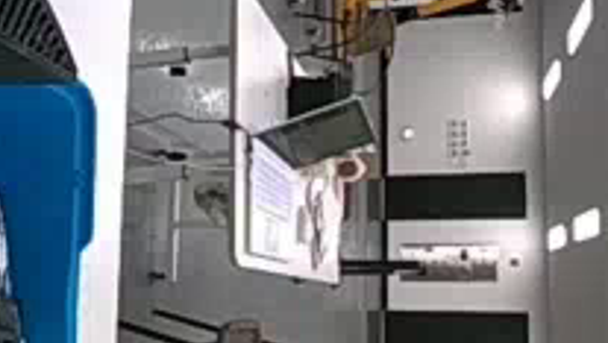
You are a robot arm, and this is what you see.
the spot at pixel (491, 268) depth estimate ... 8.44m
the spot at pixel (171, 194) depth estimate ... 2.49m
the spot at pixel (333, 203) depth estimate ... 2.13m
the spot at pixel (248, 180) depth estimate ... 1.29m
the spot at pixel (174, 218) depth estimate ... 2.46m
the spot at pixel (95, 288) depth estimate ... 0.62m
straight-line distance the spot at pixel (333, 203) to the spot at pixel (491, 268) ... 6.85m
